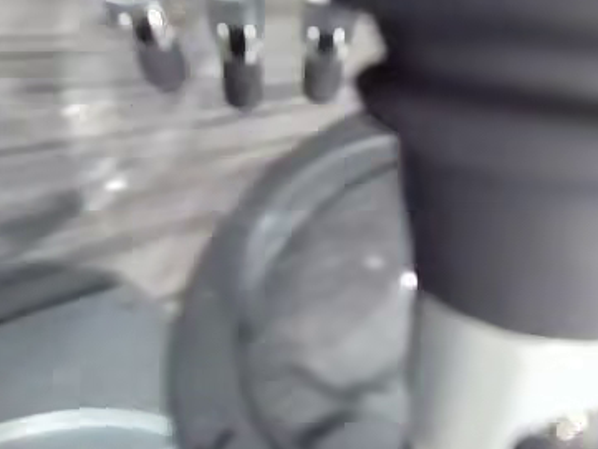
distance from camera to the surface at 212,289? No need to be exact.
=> 50 cm.
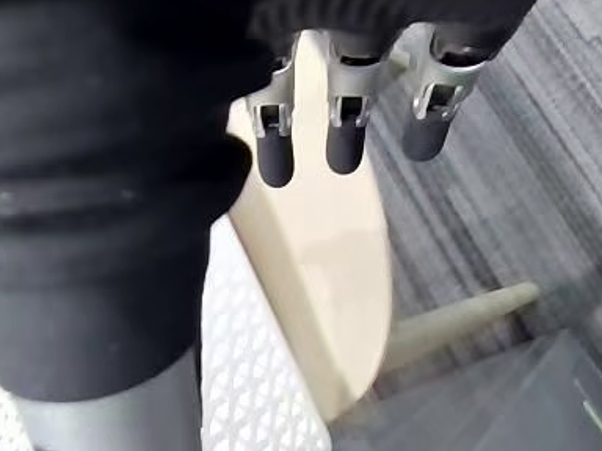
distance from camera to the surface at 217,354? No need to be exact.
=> 24 cm.
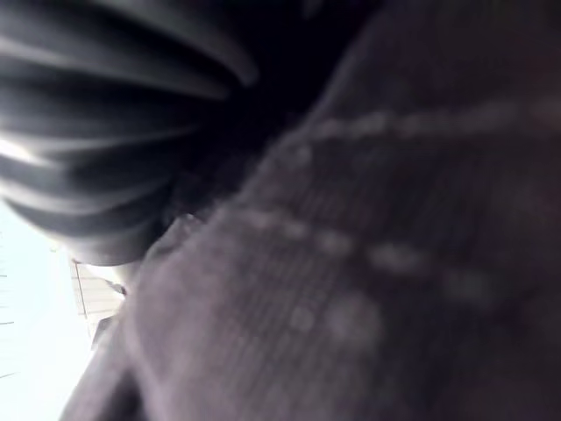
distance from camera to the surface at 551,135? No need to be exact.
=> 7 cm.
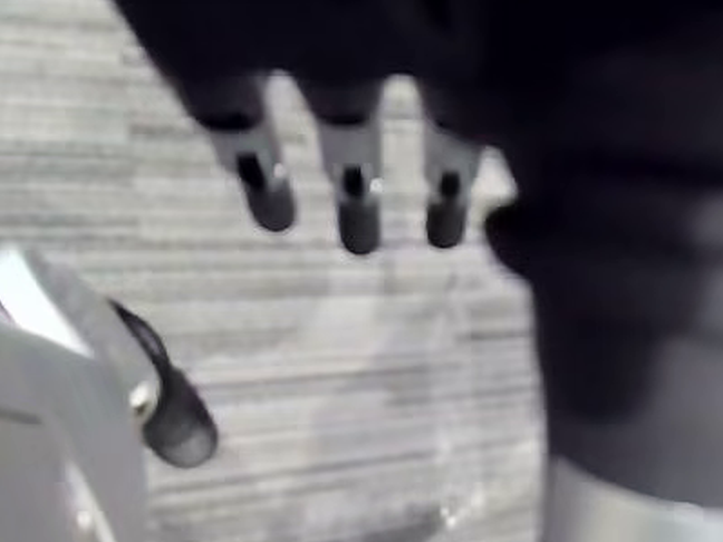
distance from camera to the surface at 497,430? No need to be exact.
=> 65 cm.
